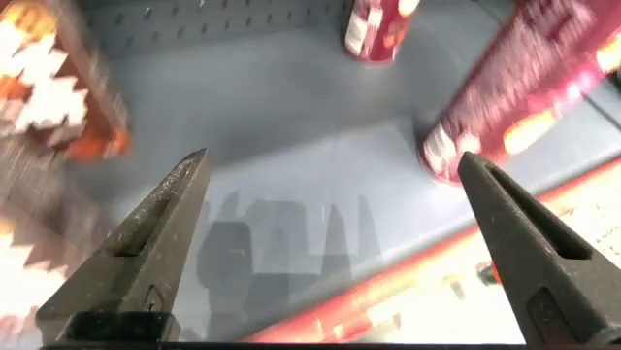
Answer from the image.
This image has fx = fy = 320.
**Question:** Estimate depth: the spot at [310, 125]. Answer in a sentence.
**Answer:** That's 29.1 cm.

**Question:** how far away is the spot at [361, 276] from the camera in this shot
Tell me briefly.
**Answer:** About 22.9 cm.

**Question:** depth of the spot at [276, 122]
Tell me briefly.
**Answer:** Looks like 28.8 cm.

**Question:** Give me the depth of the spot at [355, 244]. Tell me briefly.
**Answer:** Close to 24.0 cm.

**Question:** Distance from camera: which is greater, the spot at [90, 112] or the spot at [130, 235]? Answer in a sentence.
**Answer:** The spot at [90, 112] sits farther back.

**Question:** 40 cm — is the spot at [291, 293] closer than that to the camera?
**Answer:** Yep.

